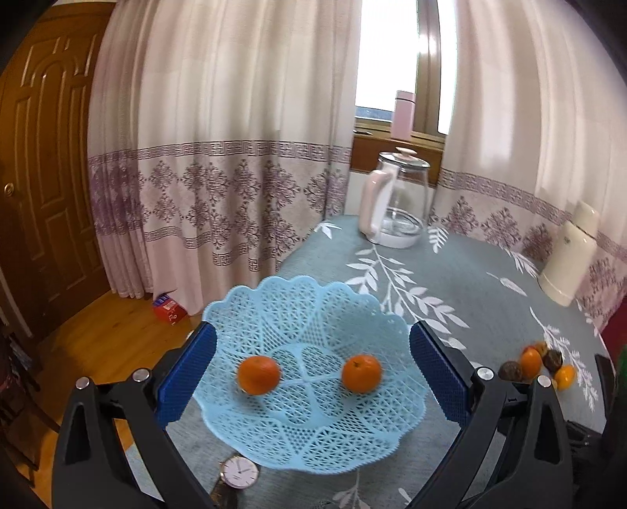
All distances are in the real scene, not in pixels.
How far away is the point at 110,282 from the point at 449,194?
1.795 meters

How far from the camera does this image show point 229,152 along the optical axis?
691 mm

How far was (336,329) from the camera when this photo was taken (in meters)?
0.272

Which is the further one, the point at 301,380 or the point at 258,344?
the point at 258,344

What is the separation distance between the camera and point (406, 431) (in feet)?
0.450

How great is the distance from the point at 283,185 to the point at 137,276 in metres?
1.116

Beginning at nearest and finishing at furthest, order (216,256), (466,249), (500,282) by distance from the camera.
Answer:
1. (500,282)
2. (466,249)
3. (216,256)

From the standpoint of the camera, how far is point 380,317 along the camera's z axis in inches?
10.12

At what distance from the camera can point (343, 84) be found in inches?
21.72

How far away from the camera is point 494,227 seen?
569 mm

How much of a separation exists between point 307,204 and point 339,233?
227 mm

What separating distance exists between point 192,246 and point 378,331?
3.033 ft

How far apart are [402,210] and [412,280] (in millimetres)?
182

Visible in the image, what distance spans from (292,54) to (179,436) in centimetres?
83.5

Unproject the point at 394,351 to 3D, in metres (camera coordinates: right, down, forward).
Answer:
(0.088, 0.099, 0.229)

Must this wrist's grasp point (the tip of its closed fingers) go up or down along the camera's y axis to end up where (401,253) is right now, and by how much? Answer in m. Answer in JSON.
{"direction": "up", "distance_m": 0.042}

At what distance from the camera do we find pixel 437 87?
580 mm

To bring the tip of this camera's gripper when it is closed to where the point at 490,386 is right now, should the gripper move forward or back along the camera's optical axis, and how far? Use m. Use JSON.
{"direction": "back", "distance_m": 0.076}

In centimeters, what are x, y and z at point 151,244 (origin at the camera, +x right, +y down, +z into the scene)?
(-78.4, -6.3, 100.2)

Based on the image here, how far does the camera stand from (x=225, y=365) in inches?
7.85

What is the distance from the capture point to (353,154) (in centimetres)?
66.6

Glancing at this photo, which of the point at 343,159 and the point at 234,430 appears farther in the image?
the point at 343,159

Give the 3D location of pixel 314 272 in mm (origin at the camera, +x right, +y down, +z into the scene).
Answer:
(5, 25, 380)

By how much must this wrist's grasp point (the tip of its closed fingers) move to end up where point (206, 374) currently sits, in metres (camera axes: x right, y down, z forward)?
(-0.088, 0.065, 0.042)

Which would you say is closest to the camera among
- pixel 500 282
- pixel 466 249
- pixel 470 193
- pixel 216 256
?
pixel 500 282

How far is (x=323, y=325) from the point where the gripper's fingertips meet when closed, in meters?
0.152

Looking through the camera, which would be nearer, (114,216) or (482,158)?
(482,158)
